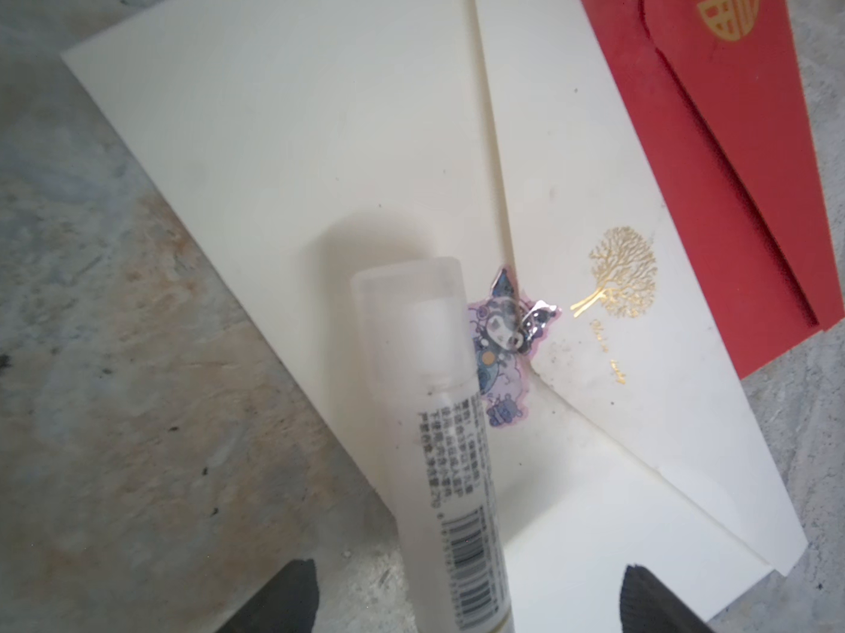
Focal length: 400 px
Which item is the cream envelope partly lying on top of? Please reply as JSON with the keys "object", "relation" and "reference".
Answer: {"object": "cream envelope", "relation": "partly on top of", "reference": "red envelope"}
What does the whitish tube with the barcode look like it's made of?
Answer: It seems to be made of translucent plastic.
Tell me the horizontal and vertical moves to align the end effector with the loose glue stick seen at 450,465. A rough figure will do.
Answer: Adjust 0 centimeters left and 3 centimeters up.
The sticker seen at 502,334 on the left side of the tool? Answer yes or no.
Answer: no
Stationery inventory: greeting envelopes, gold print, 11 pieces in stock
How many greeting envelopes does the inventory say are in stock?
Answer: 11 pieces
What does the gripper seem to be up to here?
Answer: It seems to be reaching for or handling a glue stick over some envelopes.
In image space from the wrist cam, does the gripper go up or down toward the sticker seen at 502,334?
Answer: It's up.
